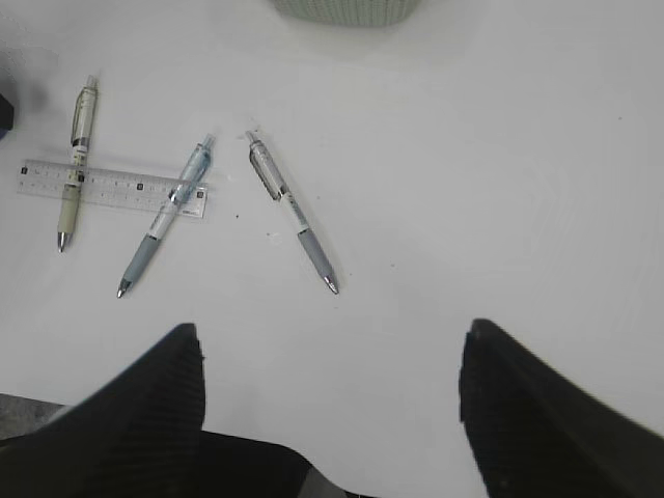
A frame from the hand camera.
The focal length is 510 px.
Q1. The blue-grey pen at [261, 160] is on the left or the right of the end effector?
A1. left

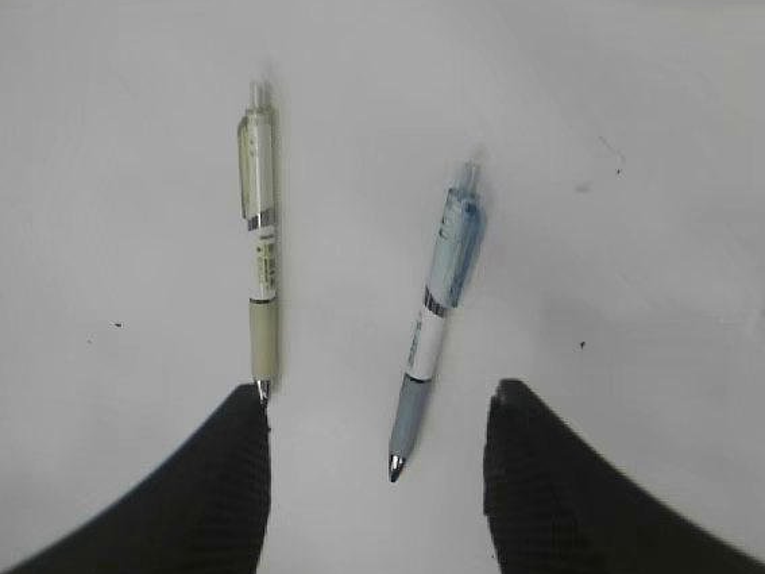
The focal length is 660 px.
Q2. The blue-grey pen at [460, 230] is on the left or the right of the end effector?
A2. right

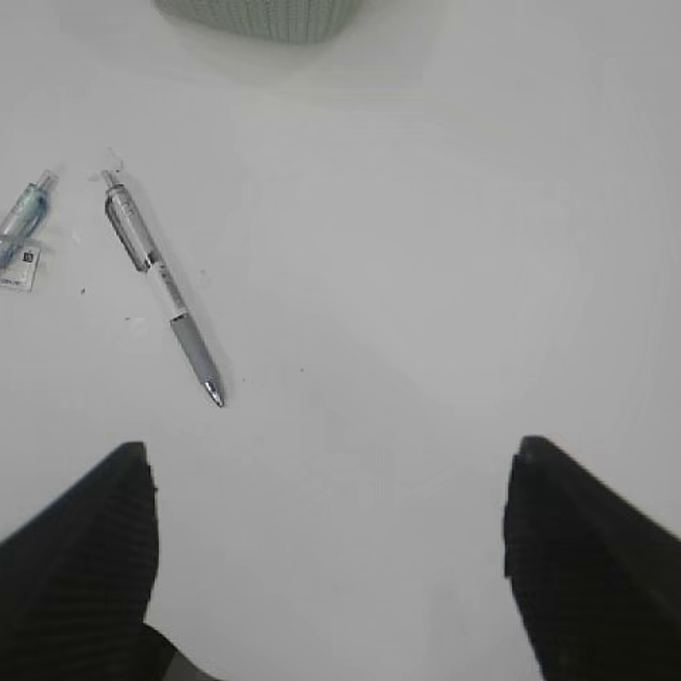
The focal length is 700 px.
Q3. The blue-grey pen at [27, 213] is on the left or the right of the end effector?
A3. left

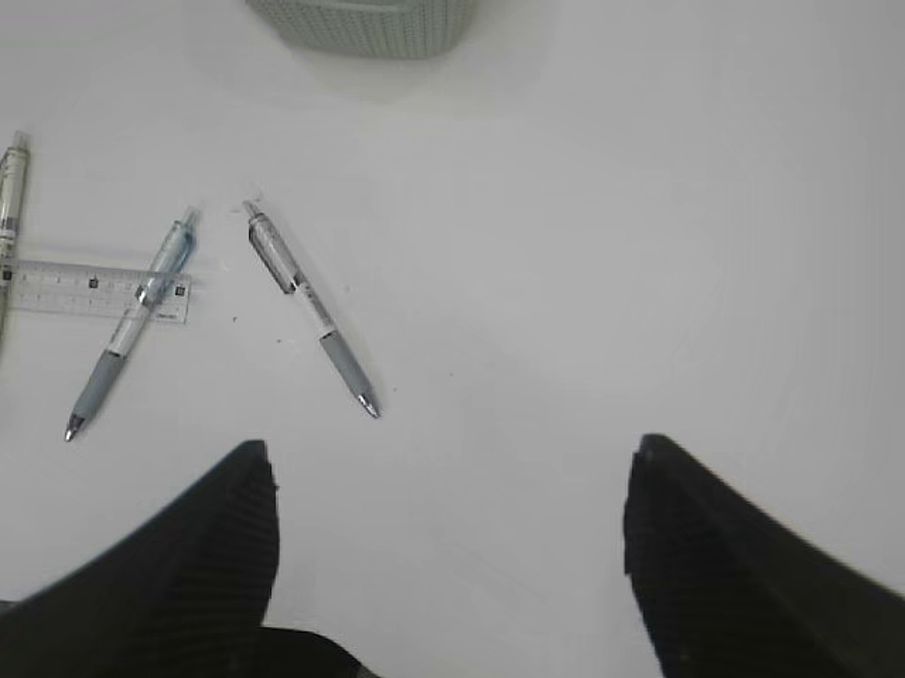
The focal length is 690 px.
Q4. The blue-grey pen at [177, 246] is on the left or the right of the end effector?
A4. left

